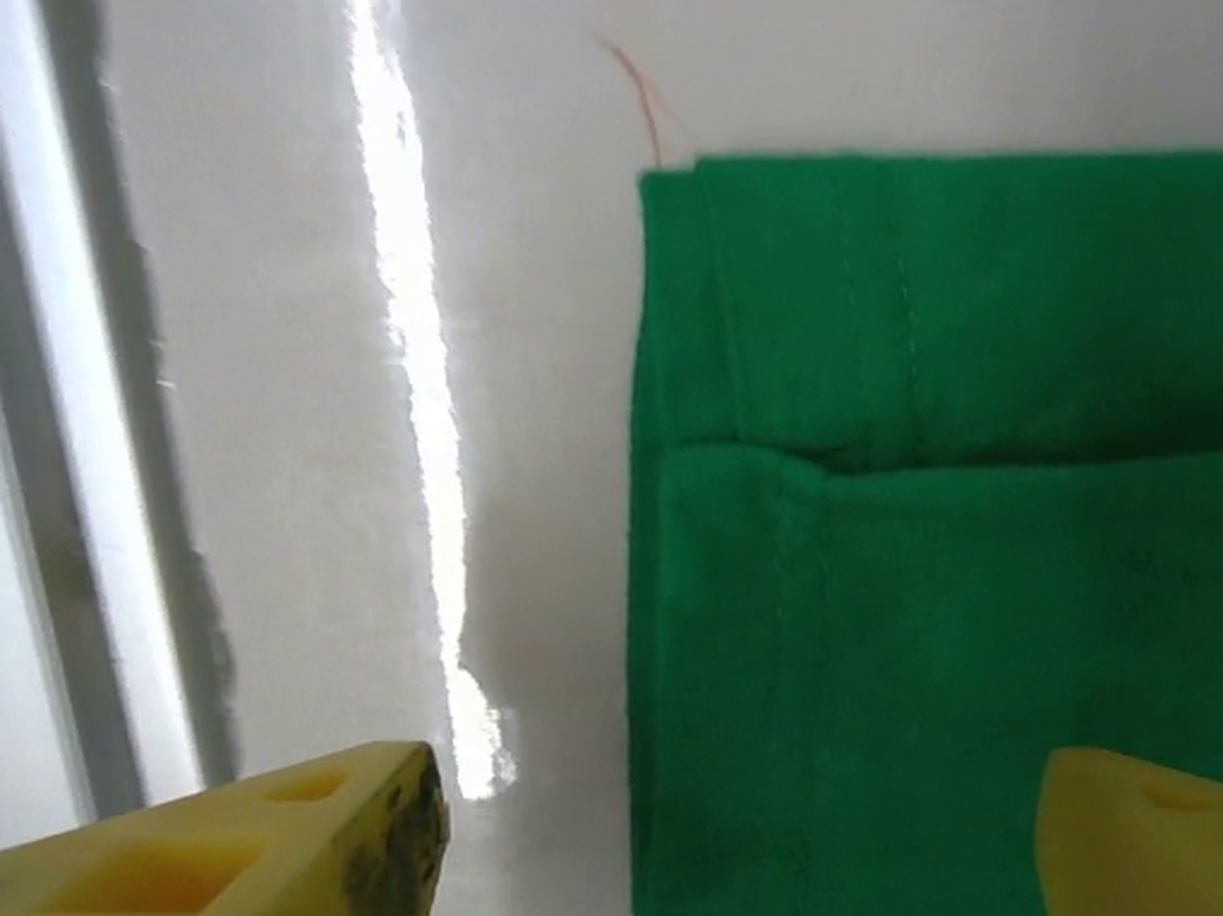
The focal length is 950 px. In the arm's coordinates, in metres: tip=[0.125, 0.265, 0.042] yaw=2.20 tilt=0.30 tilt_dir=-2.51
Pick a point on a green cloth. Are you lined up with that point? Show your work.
Green cloth: pixel (1027, 456)
Going straight down, the gripper lands at: (739, 695)
Error right in the picture ≈ 0.035 m
Error up in the picture ≈ 0.029 m
Picture right, in the arm's axes = (cos(yaw), sin(yaw)) = (cos(2.20), sin(2.20)) = (-0.589, 0.808)
Picture up, in the arm's axes = (-sin(yaw), cos(yaw)) = (-0.808, -0.589)
Move = error right × picture right + error up × picture up = 0.035 × (-0.589, 0.808) + 0.029 × (-0.808, -0.589) = (-0.044, 0.011) m
Goal = tip + move = (0.125, 0.265) + (-0.044, 0.011) = (0.081, 0.276) m
Distance to move = √((-0.044)² + 0.011²) = 0.045 m
Lined up (within 0.02 m)? 0.045 ≥ 0.02, so no
